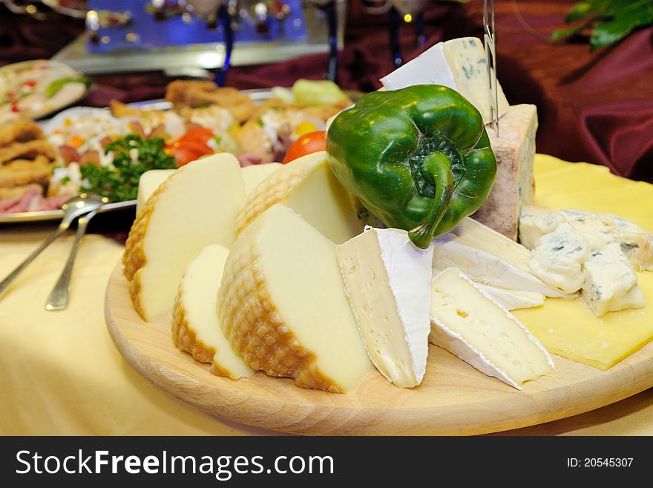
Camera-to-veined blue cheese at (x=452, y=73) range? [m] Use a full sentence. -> Looking through the camera, the veined blue cheese at (x=452, y=73) is about 0.626 m away.
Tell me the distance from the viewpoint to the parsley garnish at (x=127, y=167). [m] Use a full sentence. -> The estimated depth of the parsley garnish at (x=127, y=167) from the camera is 0.786 m.
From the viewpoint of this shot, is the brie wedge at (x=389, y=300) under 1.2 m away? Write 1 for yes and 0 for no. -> 1
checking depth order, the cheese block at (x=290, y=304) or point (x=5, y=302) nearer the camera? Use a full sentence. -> Looking at the cheese block at (x=290, y=304) and point (x=5, y=302), what sits nearer the lens is the cheese block at (x=290, y=304).
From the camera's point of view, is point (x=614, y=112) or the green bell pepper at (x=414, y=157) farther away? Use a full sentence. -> Given the green bell pepper at (x=414, y=157) and point (x=614, y=112), the farther one from the lens is point (x=614, y=112).
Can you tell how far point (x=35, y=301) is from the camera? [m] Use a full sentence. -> The camera depth at point (x=35, y=301) is 0.675 m.
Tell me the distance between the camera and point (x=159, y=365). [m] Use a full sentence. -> Judging by eye, point (x=159, y=365) is 0.567 m from the camera.
